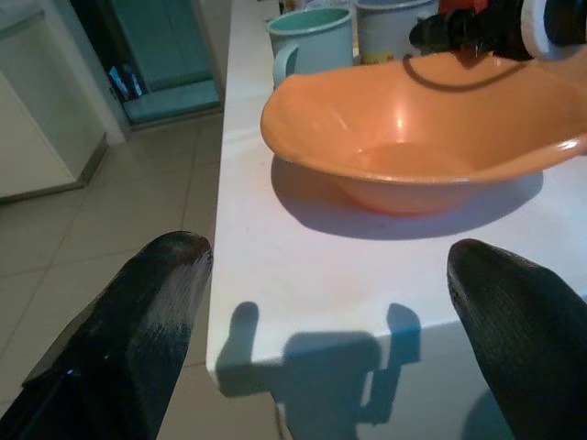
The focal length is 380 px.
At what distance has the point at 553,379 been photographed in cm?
6.1

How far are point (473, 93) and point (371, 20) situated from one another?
15.0 cm

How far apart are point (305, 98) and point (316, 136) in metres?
0.031

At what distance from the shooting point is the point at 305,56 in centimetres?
33.5

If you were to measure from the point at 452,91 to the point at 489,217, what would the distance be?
0.107 m

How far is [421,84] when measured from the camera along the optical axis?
27.9 cm

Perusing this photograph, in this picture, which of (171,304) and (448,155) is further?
(448,155)

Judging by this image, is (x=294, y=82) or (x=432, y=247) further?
(x=294, y=82)

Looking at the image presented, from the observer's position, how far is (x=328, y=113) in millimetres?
277

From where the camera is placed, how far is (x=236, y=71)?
1.660 feet

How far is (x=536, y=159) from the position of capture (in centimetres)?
16.7

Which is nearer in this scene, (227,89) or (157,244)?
(157,244)

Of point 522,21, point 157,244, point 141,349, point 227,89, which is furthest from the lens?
point 227,89

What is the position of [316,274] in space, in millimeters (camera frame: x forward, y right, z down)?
(204, 11, 28)

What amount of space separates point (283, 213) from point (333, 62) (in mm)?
177

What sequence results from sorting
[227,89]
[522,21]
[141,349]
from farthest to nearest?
[227,89] > [522,21] > [141,349]

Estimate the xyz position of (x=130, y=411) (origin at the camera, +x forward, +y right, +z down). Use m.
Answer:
(0.063, -0.028, 0.032)

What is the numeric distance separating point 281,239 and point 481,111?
0.537 ft

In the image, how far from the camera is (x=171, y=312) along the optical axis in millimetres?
77

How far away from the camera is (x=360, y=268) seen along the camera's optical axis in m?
0.202

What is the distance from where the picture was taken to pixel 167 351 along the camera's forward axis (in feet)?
0.247

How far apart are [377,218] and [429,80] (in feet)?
0.411

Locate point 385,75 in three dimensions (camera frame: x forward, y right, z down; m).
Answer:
(0.286, 0.068, -0.113)
